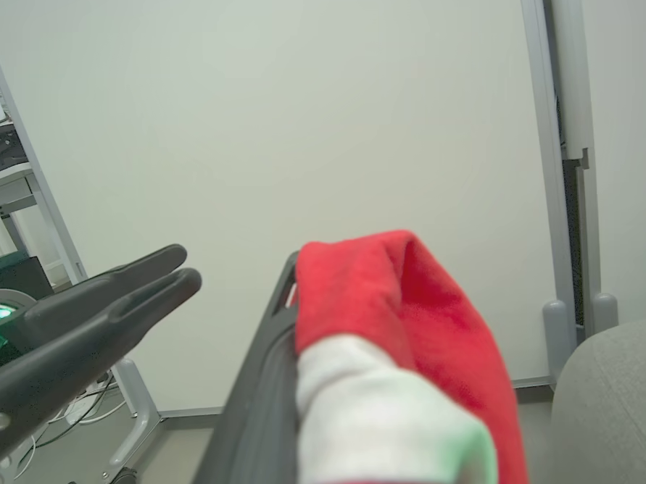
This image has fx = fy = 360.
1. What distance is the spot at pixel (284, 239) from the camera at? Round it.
70 centimeters
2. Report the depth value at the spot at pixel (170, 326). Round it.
82 centimeters
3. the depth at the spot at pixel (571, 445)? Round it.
37 centimeters
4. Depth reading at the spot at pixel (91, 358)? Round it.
11 centimeters
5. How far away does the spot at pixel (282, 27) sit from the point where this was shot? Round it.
59 centimeters
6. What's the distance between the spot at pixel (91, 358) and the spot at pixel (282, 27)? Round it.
62 centimeters
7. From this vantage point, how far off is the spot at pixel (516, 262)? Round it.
64 centimeters
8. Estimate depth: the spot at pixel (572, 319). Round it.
66 centimeters
